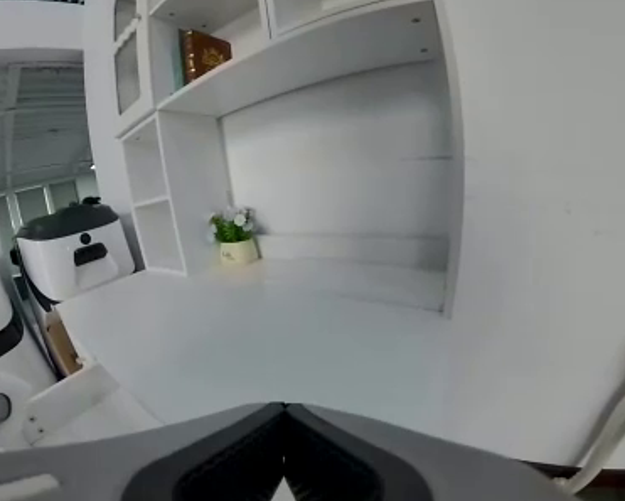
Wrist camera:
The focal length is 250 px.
- Let me know whether the spot at [224, 321] is farther from the camera than 900 millimetres. Yes or no?
- no
- Depth ordering question: the spot at [208, 167] in front of the spot at [96, 139] relative to the camera? Yes or no?
- yes
- Estimate the camera's range to the spot at [420, 358].
- about 318 millimetres
- What's the depth of the spot at [374, 405] in this frame?
- about 247 millimetres
